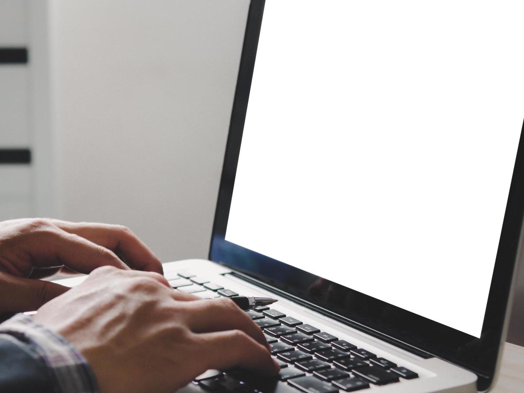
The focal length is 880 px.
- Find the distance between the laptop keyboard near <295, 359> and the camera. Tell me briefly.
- Approximately 56.8 cm.
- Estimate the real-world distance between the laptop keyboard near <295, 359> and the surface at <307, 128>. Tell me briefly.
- ~20.1 cm
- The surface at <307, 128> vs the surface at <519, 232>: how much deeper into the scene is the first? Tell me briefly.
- Roughly 14.8 cm farther from the camera.
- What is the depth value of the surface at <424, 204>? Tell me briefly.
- I'd say 58.8 cm.
